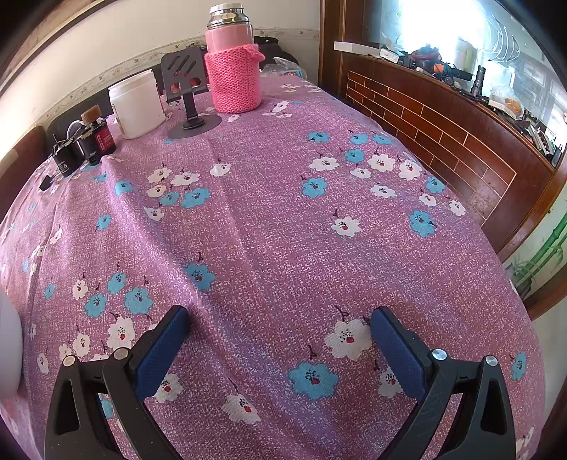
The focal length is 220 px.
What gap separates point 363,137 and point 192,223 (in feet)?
0.622

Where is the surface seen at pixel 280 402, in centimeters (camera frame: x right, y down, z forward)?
(0.0, 7.6, 8.5)

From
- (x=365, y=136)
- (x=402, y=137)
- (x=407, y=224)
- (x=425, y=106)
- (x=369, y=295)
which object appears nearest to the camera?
(x=369, y=295)

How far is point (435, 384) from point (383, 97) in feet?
3.406

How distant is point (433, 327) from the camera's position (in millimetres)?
102

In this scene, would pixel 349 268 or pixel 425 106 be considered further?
pixel 425 106

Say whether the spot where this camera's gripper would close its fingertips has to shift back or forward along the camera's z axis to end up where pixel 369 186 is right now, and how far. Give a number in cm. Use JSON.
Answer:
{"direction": "forward", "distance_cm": 4.0}

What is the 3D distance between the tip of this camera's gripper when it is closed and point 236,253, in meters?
0.043

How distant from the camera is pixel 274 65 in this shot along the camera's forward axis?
811 millimetres

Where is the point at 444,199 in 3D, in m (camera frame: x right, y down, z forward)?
(0.148, -0.041, 0.151)

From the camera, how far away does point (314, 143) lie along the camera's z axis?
0.210 metres

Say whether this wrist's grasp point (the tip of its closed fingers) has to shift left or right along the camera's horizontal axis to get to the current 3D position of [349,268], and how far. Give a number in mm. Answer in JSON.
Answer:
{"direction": "right", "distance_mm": 42}

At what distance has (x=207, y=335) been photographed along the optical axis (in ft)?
0.344

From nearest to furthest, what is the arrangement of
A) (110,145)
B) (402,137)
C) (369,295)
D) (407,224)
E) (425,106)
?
(369,295)
(407,224)
(110,145)
(425,106)
(402,137)

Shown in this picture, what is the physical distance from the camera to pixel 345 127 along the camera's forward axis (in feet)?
0.705

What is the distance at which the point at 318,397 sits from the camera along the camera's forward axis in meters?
0.087

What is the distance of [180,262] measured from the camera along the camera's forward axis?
13.3 cm

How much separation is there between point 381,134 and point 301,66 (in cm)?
160.2

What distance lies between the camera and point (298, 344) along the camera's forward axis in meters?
0.104

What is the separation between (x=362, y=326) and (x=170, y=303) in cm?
11.2

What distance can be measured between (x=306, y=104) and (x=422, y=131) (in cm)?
62.6

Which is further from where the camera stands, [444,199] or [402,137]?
[402,137]

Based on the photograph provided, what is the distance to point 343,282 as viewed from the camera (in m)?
0.124

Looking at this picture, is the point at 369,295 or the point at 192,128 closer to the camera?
the point at 369,295

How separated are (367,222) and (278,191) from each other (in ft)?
0.242

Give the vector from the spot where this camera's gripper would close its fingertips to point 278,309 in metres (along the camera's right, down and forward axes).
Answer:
(-0.002, -0.001, -0.013)

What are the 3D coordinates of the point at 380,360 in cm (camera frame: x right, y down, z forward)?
(5.4, 6.3, 9.7)
